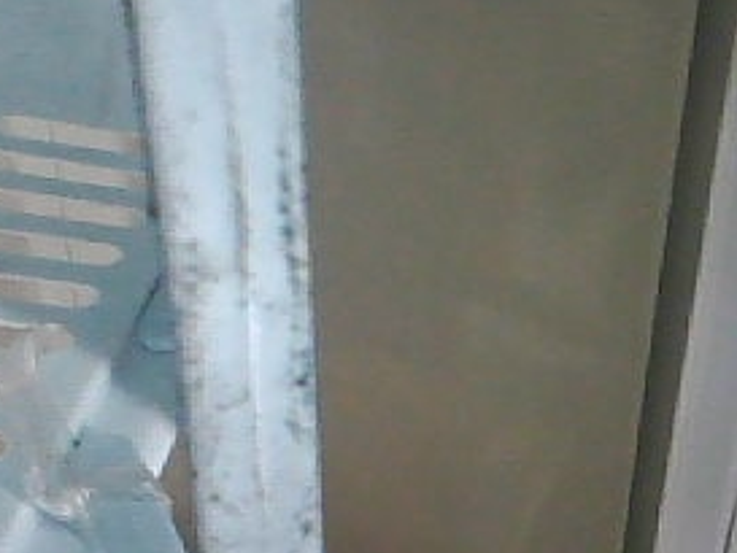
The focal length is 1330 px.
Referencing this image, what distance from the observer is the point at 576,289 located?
0.576 m

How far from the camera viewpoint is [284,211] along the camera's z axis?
0.366 feet

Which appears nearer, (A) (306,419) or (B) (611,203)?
(A) (306,419)

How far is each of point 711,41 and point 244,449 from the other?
1.302 ft

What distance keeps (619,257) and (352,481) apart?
0.618 feet

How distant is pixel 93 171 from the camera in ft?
1.195

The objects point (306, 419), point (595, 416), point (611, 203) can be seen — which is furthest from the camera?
point (595, 416)

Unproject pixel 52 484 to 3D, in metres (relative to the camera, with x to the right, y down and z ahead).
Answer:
(-0.059, 0.039, 0.256)

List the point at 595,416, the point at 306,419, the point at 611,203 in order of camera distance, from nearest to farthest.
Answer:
the point at 306,419, the point at 611,203, the point at 595,416

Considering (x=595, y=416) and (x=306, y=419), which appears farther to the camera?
(x=595, y=416)

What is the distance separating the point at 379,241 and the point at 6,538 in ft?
1.206

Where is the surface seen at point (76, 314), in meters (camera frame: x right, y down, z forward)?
(-0.065, 0.009, 0.311)

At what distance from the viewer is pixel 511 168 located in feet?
1.867

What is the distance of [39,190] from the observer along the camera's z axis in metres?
0.357

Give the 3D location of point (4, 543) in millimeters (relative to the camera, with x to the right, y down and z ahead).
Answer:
(-65, 48, 246)

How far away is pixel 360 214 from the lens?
0.597 m

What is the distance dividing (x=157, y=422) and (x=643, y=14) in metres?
0.296

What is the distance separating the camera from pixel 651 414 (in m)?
0.582

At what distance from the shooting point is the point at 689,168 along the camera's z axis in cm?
52.6

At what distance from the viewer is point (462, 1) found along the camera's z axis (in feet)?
1.784

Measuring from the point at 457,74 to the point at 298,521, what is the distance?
43.6cm
